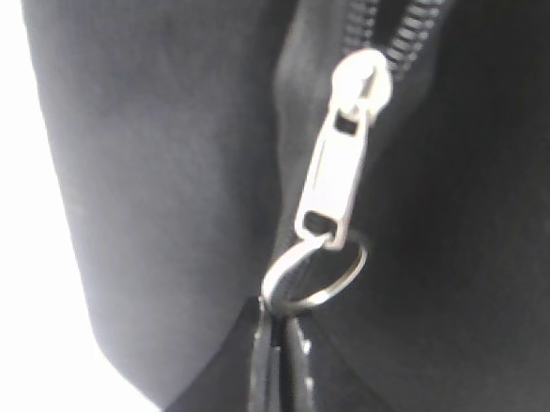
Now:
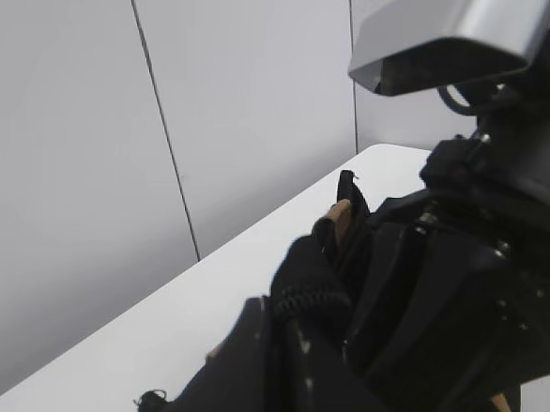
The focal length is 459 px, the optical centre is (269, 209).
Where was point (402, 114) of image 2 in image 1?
out of view
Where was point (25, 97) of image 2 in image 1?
out of view
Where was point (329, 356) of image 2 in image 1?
on the gripper
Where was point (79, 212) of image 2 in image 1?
out of view
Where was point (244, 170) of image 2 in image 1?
out of view
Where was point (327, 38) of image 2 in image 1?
out of view
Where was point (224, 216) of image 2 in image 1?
out of view
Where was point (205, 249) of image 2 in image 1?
out of view
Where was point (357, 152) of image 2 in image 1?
out of view
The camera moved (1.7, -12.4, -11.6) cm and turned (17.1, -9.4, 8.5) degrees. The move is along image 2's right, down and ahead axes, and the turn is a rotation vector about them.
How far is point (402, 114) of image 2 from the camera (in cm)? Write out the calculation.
In image 1: out of view, so can't triangulate
Estimated depth ≈ 86.2 cm
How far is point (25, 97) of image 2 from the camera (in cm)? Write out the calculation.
In image 1: out of view, so can't triangulate
Estimated depth ≈ 49.6 cm
